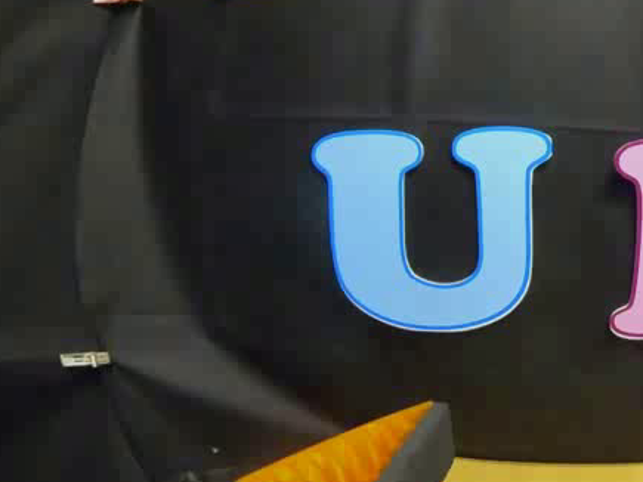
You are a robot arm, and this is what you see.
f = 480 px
What distance separates point 253,249 from the camera? [cm] Just the number. 75.7
Point 192,373 and point 253,249: distance? [cm] Just the number. 30.2
Report the depth value at point 265,24. [cm] Just the number. 72.2
